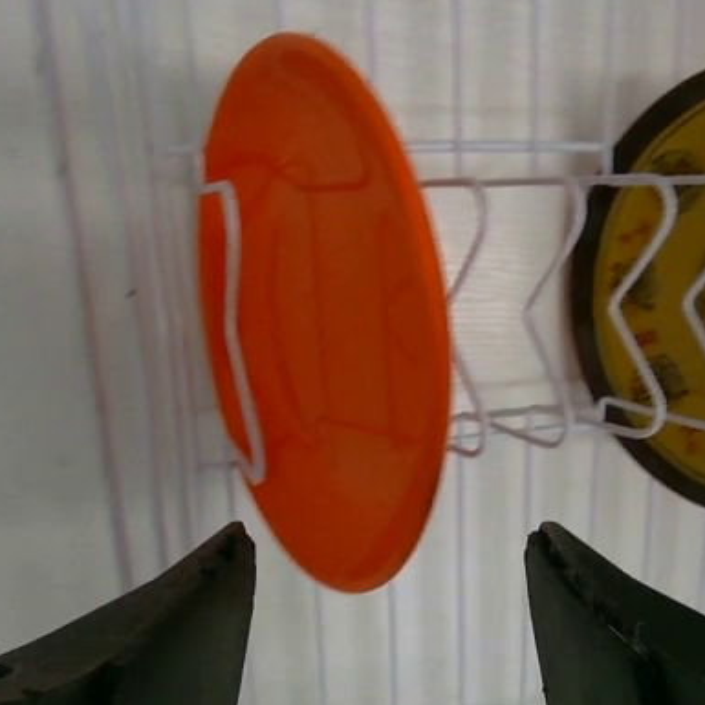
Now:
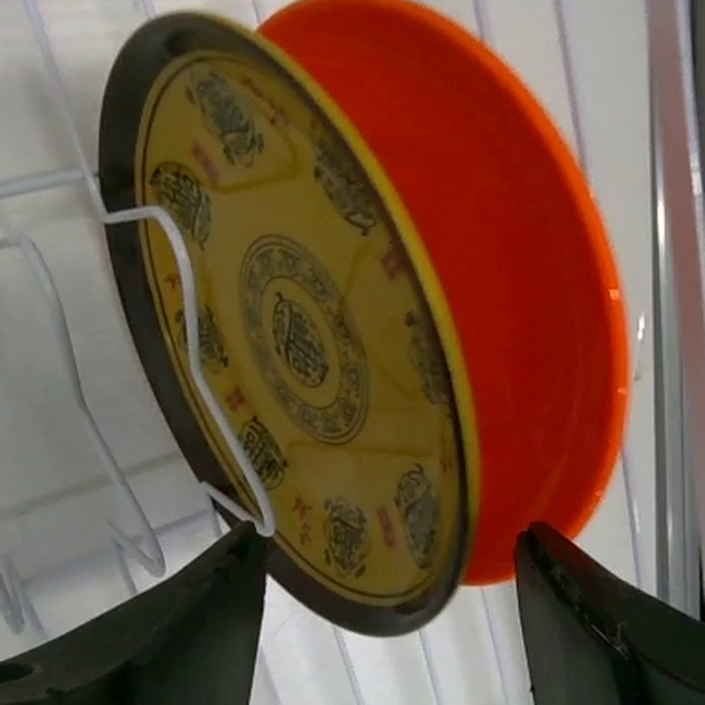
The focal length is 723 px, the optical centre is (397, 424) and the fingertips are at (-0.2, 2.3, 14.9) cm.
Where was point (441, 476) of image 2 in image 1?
out of view
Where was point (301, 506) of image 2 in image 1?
[689, 428]
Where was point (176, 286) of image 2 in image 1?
[631, 242]
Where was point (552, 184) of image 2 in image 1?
out of view
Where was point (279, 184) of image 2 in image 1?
out of view
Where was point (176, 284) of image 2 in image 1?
[632, 240]
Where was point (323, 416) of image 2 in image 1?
out of view
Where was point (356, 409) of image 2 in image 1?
out of view
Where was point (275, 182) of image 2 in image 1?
out of view
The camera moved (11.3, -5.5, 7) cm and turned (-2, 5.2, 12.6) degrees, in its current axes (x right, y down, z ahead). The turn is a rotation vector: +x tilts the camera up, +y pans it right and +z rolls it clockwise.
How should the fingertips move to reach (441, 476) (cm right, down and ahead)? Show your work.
Same point in image 1: out of view, so can't triangulate
Depth by eye ≈ 15.2 cm
Right of the camera = (x − centre x) × depth / focal length = (441 − 397) × 15.2 / 723 = 0.9 cm
Down from the camera = (y − centre y) × depth / focal length = (476 − 424) × 15.2 / 723 = 1.1 cm
Offset = (right, down, depth) − fingertips = (0.9, 1.1, 15.2) − (-0.2, 2.3, 14.9) = (1.1, -1.2, 0.3) cm
Between the fingers? maybe
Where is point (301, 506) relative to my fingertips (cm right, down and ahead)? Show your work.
Same point in image 1: (689, 428)
Lens distortion: small
Corrected for the turn = (689, 428) rotated by (2, -5.2, -12.6) degrees = (608, 348)
Parallax in x = 608 − 301 = 307 px
Pixels from centre = 608 − 397 = 211 px
Depth = (focal length × move right − pixels from centre × move ahead) / parallax = (723 × 11.3 − 211 × 7) / 307 = (8169.9 − 1477) / 307 = 6692.9 / 307 = 21.8 cm
Right of the camera = (x − centre x) × depth / focal length = (301 − 397) × 21.8 / 723 = -2.9 cm
Down from the camera = (y − centre y) × depth / focal length = (506 − 424) × 21.8 / 723 = 2.5 cm
Offset = (right, down, depth) − fingertips = (-2.9, 2.5, 21.8) − (-0.2, 2.3, 14.9) = (-2.7, 0.2, 6.9) cm
Between the fingers? no
